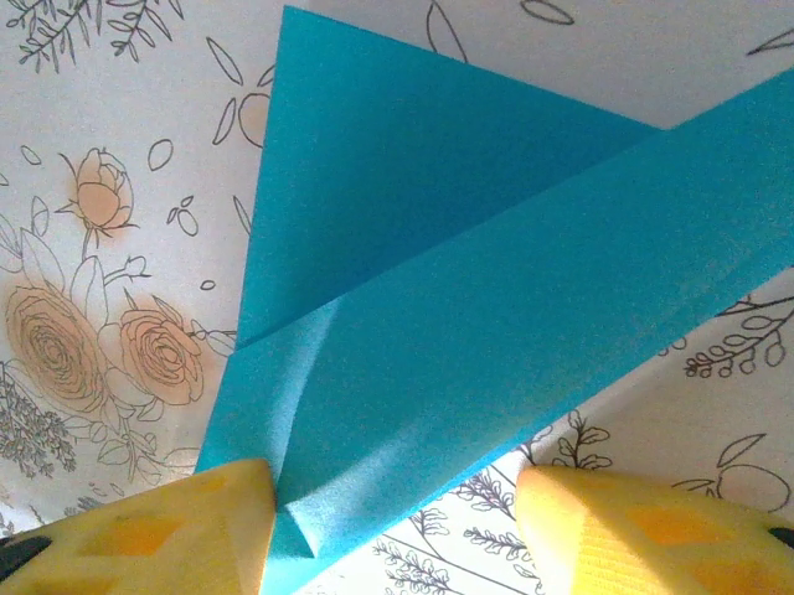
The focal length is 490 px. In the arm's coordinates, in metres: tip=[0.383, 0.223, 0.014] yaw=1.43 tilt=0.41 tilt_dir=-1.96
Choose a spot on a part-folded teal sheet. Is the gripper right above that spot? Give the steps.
Part-folded teal sheet: pixel (480, 244)
Going straight down, the gripper lands at: (406, 481)
Offset right in the picture ≈ 0.012 m
Offset up in the picture ≈ 0.047 m
Picture right, in the arm's axes = (cos(yaw), sin(yaw)) = (cos(1.43), sin(1.43)) = (0.140, 0.990)
Picture up, in the arm's axes = (-sin(yaw), cos(yaw)) = (-0.990, 0.140)
Move = offset right · picture right + offset up · picture up = 0.012 · (0.140, 0.990) + 0.047 · (-0.990, 0.140) = (-0.045, 0.018) m
New position = tip + move = (0.383, 0.223) + (-0.045, 0.018) = (0.338, 0.241) m
Distance to move = √((-0.045)² + 0.018²) = 0.048 m
Lined up (within 0.02 m)? 0.048 ≥ 0.02, so no
